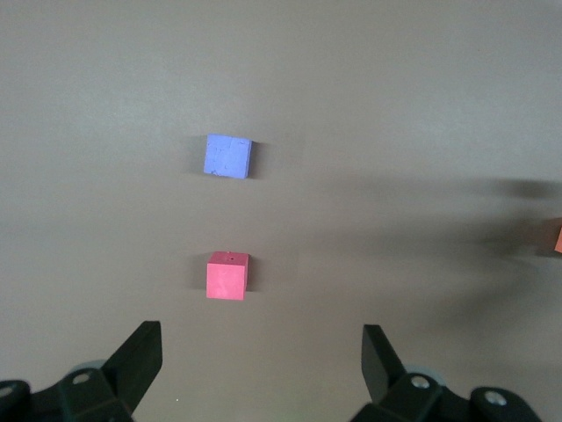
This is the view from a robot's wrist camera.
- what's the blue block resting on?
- it's resting on a plain grey surface.
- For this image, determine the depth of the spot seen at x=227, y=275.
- around 541 mm
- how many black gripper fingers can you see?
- two
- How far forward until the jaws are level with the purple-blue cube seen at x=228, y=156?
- around 350 mm
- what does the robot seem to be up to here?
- it looks like it's getting ready to pick up or move one of the small blocks.
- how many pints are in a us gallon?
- eight pints
